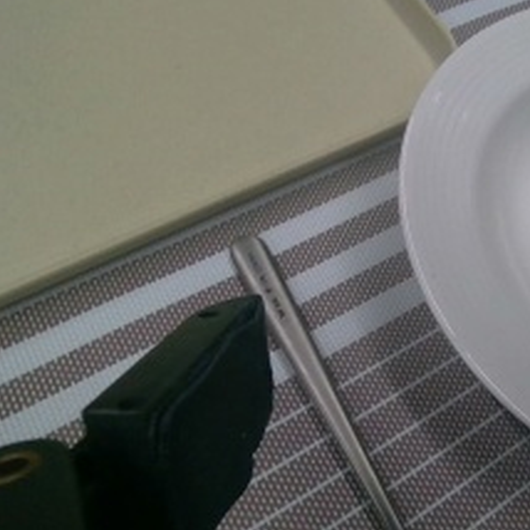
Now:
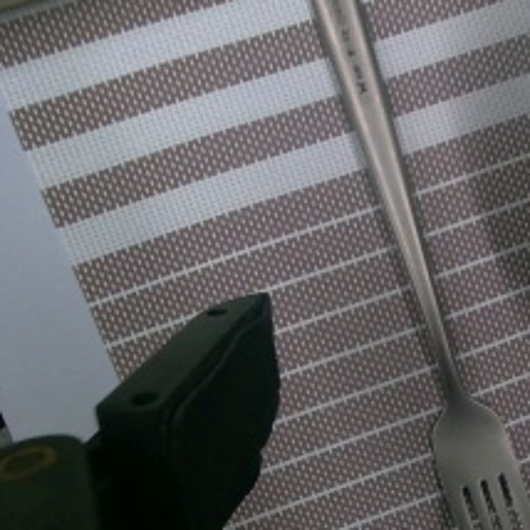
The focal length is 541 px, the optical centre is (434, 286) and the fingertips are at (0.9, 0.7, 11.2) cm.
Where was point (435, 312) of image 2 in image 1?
[376, 486]
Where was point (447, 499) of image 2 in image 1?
out of view
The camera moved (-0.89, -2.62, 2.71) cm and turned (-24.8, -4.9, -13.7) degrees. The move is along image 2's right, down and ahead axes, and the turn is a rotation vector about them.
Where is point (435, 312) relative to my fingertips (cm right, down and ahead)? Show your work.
Same point in image 1: (376, 486)
Lens distortion: small
Corrected for the turn = (376, 486) rotated by (24.8, 4.9, 13.7) degrees = (409, 232)
Shift in y = 232 − 312 = -80 px
Pixels from centre = 232 − 286 = -54 px
Depth = (focal length × move down − pixels from centre × move ahead) / shift = (541 × (-2.62) − (-54) × 2.71) / (-80) = (-1417.42 − (-146.34)) / (-80) = -1271.08 / (-80) = 15.9 cm
Right of the camera = (x − centre x) × depth / focal length = (435 − 434) × 15.9 / 541 = 0.0 cm
Down from the camera = (y − centre y) × depth / focal length = (312 − 286) × 15.9 / 541 = 0.8 cm
From the fingertips = (right, down, depth) − fingertips = (0.0, 0.8, 15.9) − (0.9, 0.7, 11.2) = (-0.9, 0.1, 4.7) cm
Between the fingers? no
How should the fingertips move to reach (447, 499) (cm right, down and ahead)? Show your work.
Same point in image 1: out of view, so can't triangulate
Depth by eye ≈ 16.4 cm
Right of the camera = (x − centre x) × depth / focal length = (447 − 434) × 16.4 / 541 = 0.4 cm
Down from the camera = (y − centre y) × depth / focal length = (499 − 286) × 16.4 / 541 = 6.5 cm
From the fingertips = (right, down, depth) − fingertips = (0.4, 6.5, 16.4) − (0.9, 0.7, 11.2) = (-0.5, 5.8, 5.2) cm
Between the fingers? no
